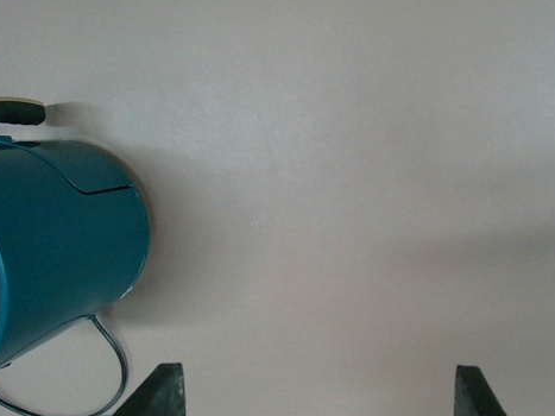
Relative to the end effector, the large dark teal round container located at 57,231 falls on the left.
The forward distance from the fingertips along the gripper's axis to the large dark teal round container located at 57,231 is 267 millimetres.
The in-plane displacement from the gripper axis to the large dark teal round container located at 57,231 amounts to 263 millimetres left and 30 millimetres up.
